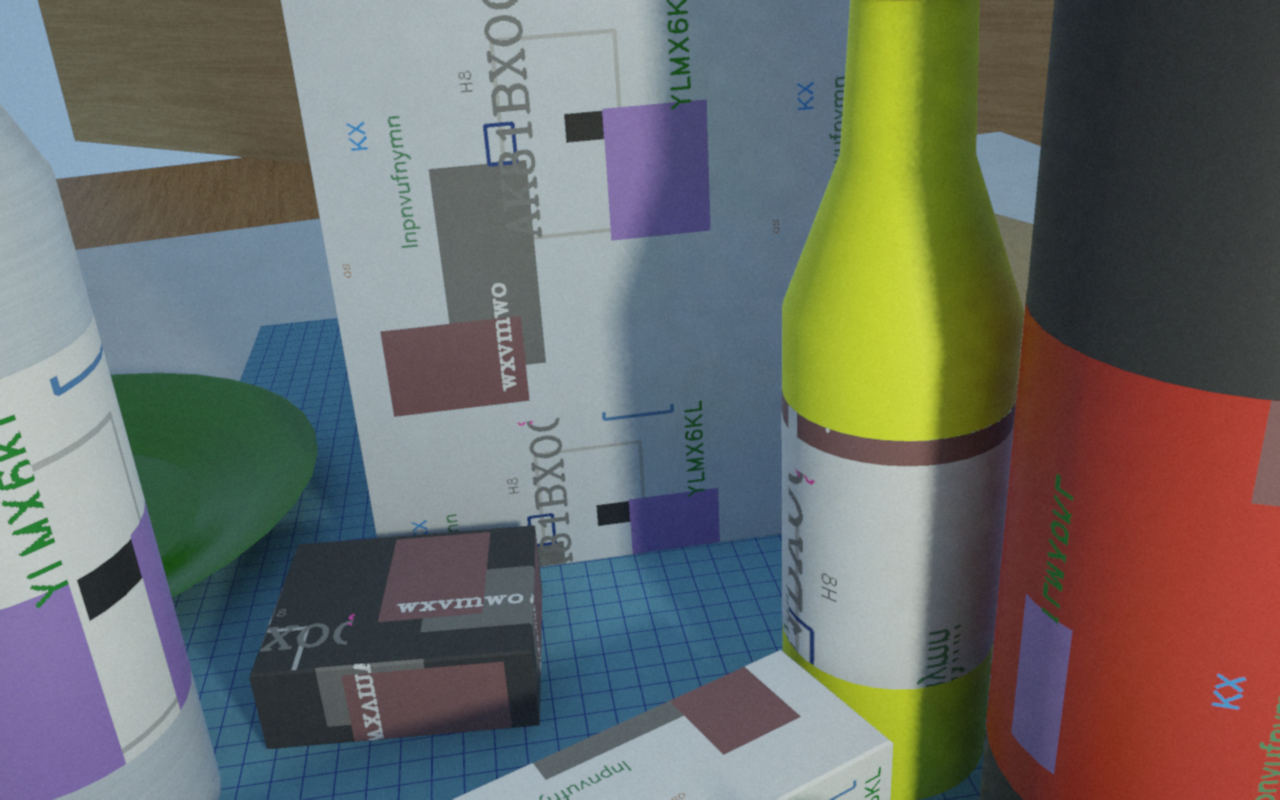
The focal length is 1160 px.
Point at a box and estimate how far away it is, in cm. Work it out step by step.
Location: (403, 639)
Opposite edges: (260, 648), (541, 625)
Size in the image = √((541 − 260)² + (648 − 625)²) = 282 px
Actual size ≈ 8.7 cm
Depth = focal length × actual size ÷ size in the image = 1160 × 8.7 ÷ 282 = 35.8 cm
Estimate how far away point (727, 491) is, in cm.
44.4
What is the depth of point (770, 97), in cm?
38.3
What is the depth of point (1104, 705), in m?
0.243
